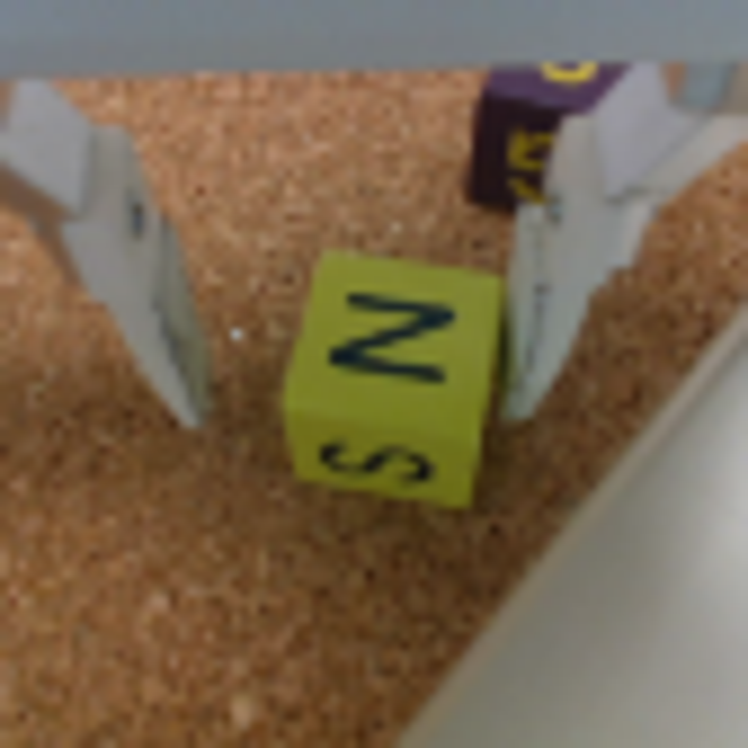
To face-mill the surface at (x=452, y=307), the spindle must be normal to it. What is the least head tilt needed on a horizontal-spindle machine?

88 degrees

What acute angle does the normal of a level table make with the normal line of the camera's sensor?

31 degrees

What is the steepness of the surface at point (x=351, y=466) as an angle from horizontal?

89 degrees

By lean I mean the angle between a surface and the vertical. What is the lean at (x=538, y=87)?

88 degrees

